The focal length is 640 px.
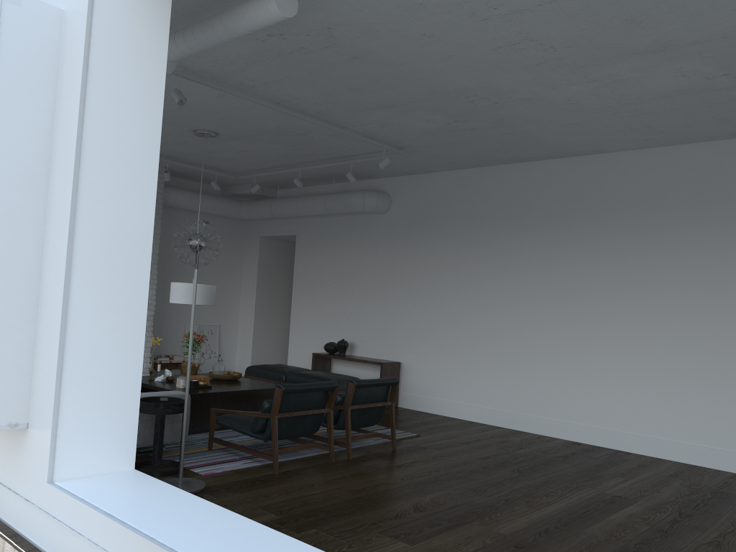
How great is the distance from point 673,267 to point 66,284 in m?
5.91

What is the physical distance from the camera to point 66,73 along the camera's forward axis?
140 inches

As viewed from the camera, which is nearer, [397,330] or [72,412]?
[72,412]

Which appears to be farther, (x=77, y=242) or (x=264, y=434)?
(x=264, y=434)

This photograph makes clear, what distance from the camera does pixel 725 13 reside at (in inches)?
149

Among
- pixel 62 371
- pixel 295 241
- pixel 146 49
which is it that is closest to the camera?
pixel 62 371

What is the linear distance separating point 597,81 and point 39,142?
3.98 metres

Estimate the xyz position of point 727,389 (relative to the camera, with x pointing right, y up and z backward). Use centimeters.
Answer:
(346, -110, -613)

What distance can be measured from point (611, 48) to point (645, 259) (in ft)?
9.90

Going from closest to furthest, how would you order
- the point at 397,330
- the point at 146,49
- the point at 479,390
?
the point at 146,49 < the point at 479,390 < the point at 397,330

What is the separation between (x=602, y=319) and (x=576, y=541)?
354cm

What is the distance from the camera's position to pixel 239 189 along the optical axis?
1060 cm

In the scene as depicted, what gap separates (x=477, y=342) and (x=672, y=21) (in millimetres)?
4769

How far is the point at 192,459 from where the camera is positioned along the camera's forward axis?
17.1 feet

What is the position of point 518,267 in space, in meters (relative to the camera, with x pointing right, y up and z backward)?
(1.82, 0.10, -7.71)

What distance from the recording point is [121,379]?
270cm

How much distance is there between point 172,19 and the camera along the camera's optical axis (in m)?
4.35

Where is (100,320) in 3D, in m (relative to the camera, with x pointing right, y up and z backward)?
(-1.10, -0.19, -2.63)

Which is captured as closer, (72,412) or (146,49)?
(72,412)

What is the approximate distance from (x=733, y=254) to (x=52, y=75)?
5999mm

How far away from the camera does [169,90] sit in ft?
19.3

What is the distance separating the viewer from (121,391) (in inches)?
106

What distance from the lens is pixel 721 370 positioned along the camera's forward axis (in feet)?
20.3
